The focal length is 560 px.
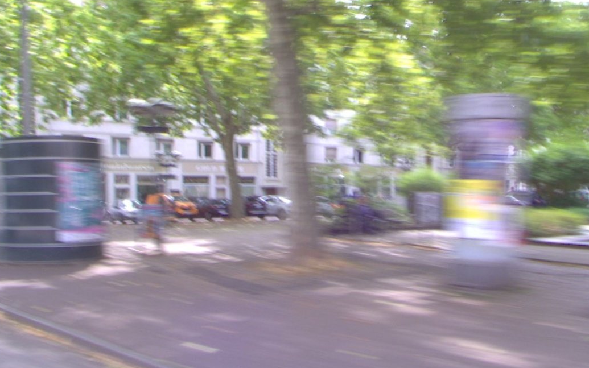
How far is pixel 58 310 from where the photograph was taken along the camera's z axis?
25.8 ft

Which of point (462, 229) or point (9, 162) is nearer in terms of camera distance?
point (462, 229)

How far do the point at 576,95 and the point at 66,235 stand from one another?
12.4 m

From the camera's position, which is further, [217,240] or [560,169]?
[560,169]

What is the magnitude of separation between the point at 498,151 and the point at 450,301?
221 cm

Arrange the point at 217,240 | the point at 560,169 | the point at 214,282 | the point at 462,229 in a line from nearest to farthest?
the point at 462,229 < the point at 214,282 < the point at 217,240 < the point at 560,169

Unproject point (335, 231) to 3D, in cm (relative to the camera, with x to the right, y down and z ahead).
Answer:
(137, 149, 1830)

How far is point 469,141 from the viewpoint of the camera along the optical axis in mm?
8038

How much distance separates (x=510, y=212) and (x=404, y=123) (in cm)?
1078

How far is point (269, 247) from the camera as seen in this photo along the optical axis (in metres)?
15.5

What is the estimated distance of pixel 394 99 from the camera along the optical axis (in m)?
18.5

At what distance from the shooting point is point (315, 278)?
952cm

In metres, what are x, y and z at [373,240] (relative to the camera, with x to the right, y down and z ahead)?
(2.31, 1.60, 16.14)

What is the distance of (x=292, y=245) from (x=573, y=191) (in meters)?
19.2

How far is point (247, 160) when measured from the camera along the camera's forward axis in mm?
55395

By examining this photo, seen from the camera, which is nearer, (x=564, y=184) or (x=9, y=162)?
(x=9, y=162)

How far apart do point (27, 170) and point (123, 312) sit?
6.61 m

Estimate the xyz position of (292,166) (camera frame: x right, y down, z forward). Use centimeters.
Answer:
(-3, -31, 1066)

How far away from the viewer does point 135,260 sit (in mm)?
13428

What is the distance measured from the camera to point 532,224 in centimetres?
1417

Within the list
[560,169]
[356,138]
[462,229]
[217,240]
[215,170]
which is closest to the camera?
[462,229]

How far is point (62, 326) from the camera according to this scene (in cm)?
696

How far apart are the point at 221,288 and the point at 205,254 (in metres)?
4.98
